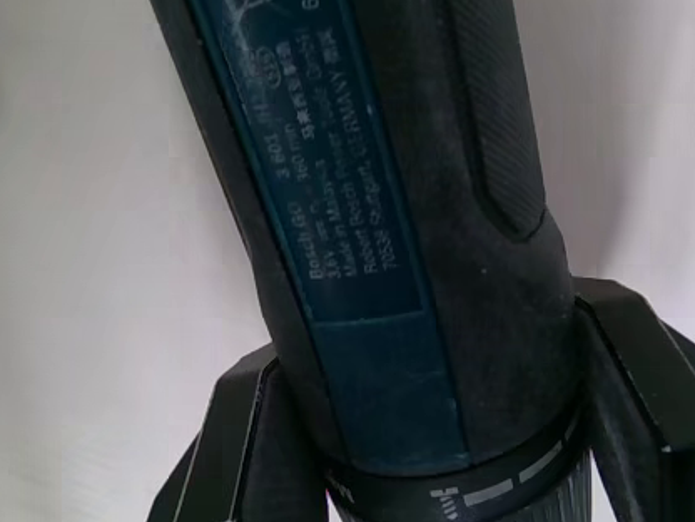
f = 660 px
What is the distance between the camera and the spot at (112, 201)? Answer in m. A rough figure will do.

0.09 metres

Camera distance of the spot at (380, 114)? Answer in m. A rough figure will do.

0.06 metres

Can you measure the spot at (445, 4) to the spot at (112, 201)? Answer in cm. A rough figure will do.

5 centimetres

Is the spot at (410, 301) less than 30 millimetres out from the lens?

No

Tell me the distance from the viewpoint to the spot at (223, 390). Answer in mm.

83 millimetres

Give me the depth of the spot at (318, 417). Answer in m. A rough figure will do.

0.08 metres

